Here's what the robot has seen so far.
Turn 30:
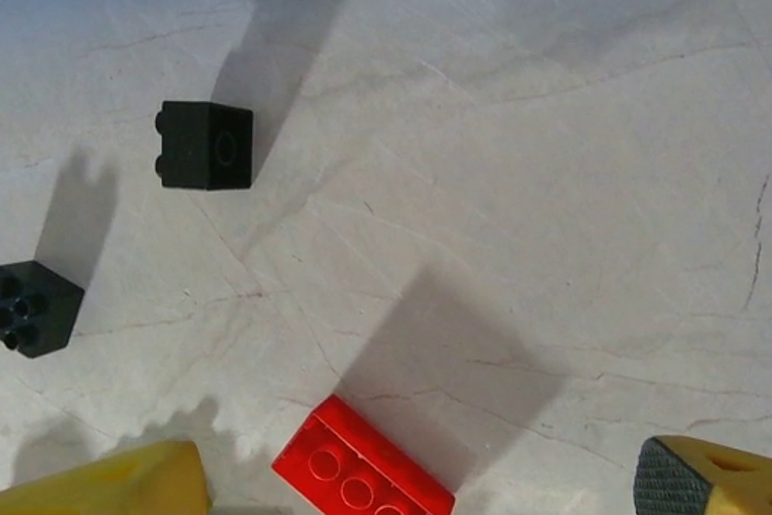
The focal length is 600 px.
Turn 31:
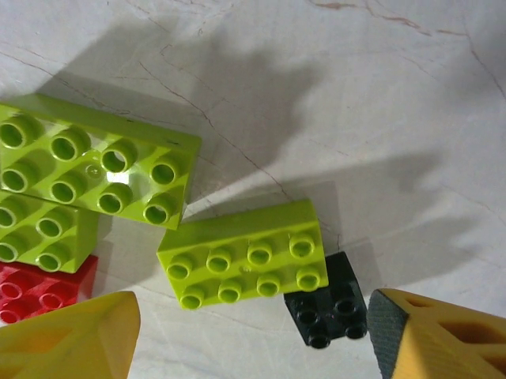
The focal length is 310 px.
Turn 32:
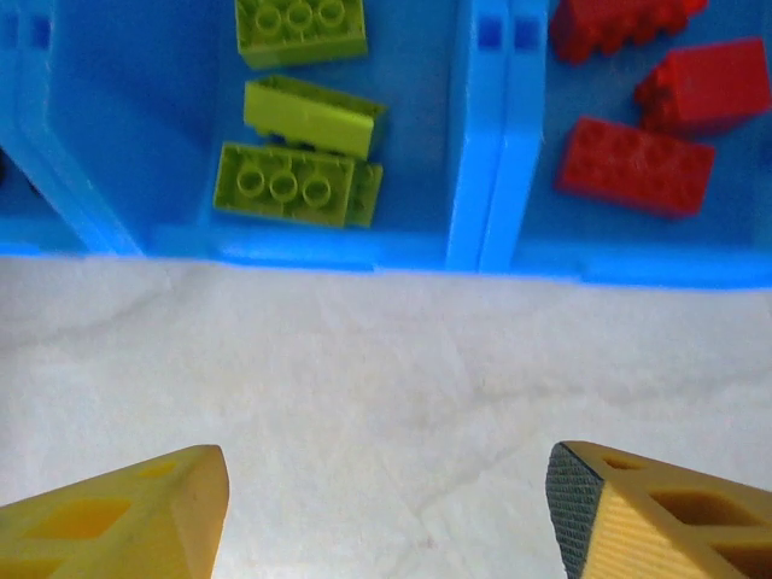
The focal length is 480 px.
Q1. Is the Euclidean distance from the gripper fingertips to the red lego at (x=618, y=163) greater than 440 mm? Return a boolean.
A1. False

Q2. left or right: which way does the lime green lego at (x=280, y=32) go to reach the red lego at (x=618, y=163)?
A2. right

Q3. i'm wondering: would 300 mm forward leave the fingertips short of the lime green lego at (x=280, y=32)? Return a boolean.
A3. False

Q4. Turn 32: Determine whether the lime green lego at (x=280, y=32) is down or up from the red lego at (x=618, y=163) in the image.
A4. up

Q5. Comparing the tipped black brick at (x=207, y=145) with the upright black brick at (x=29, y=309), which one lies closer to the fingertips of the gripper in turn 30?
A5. tipped black brick

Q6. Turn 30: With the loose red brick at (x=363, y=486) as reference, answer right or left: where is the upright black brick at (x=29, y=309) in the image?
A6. left

